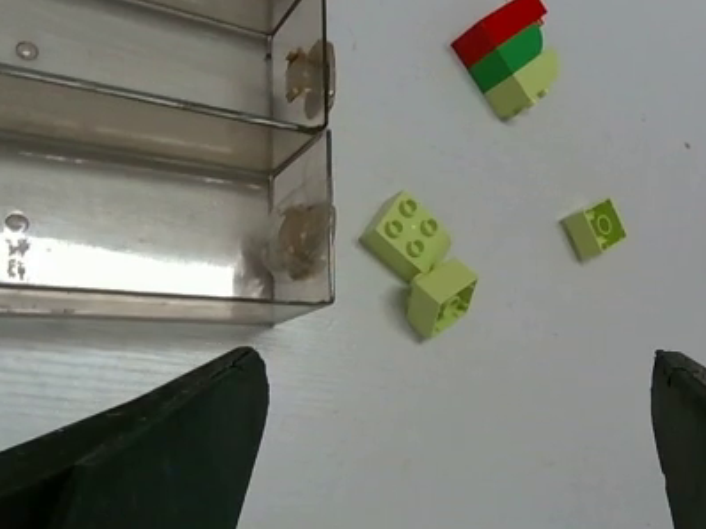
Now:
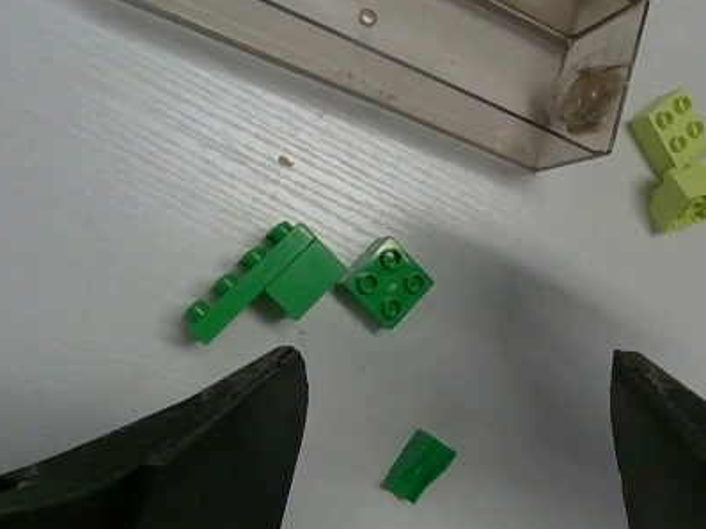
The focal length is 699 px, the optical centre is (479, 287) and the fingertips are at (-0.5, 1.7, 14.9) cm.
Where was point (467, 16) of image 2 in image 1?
[143, 185]
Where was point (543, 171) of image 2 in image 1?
[280, 323]
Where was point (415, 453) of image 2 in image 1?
out of view
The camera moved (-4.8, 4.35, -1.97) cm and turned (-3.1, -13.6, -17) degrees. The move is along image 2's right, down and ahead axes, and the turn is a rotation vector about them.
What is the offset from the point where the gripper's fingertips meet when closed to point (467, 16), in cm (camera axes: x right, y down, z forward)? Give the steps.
In image 1: (143, 185)
Lens distortion: small
With the camera's turn undone = (143, 185) rotated by (3.1, 13.6, 17) degrees = (370, 90)
Parallax in x = 370 − 467 = -97 px
Pixels from centre = 370 − 479 = -109 px
Depth = (focal length × move right − pixels from centre × move ahead) / parallax = (699 × (-4.8) − (-109) × (-1.97)) / (-97) = (-3355.2 − 214.73) / (-97) = -3569.93 / (-97) = 36.8 cm
Right of the camera = (x − centre x) × depth / focal length = (467 − 479) × 36.8 / 699 = -0.6 cm
Down from the camera = (y − centre y) × depth / focal length = (16 − 287) × 36.8 / 699 = -14.3 cm
From the fingertips = (right, down, depth) − fingertips = (-0.6, -14.3, 36.8) − (-0.5, 1.7, 14.9) = (-0.1, -16.0, 21.9) cm
Between the fingers? no
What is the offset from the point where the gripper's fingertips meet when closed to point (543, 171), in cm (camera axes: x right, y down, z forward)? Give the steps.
In image 1: (280, 323)
Lens distortion: small
With the camera's turn undone = (280, 323) rotated by (3.1, 13.6, 17) degrees = (452, 251)
Parallax in x = 452 − 543 = -91 px
Pixels from centre = 452 − 479 = -27 px
Depth = (focal length × move right − pixels from centre × move ahead) / parallax = (699 × (-4.8) − (-27) × (-1.97)) / (-91) = (-3355.2 − 53.19) / (-91) = -3408.39 / (-91) = 37.5 cm
Right of the camera = (x − centre x) × depth / focal length = (543 − 479) × 37.5 / 699 = 3.4 cm
Down from the camera = (y − centre y) × depth / focal length = (171 − 287) × 37.5 / 699 = -6.2 cm
From the fingertips = (right, down, depth) − fingertips = (3.4, -6.2, 37.5) − (-0.5, 1.7, 14.9) = (3.9, -7.9, 22.6) cm
Between the fingers? no
